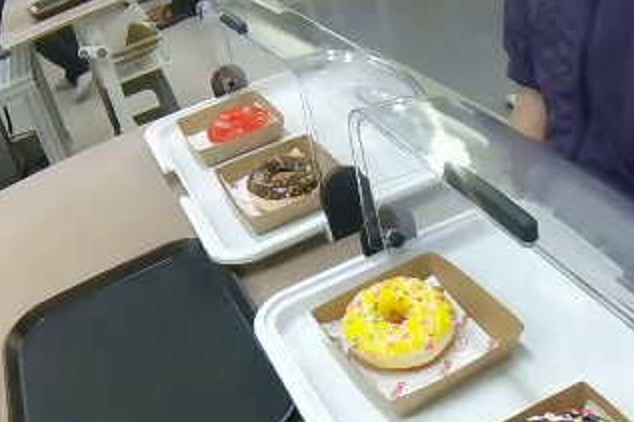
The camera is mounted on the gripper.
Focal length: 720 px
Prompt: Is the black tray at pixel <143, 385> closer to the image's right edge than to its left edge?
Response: No.

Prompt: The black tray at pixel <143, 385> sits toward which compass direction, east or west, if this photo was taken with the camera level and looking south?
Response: East.

